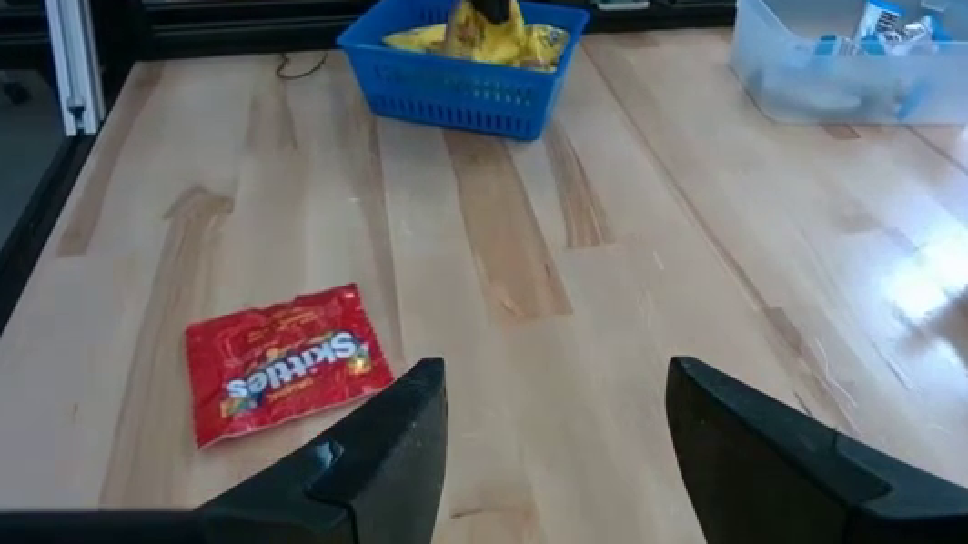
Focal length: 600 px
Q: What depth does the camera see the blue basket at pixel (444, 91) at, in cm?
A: 40.0 cm
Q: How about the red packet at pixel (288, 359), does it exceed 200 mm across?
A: nope
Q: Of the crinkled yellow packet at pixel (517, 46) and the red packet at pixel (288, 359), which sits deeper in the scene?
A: the crinkled yellow packet
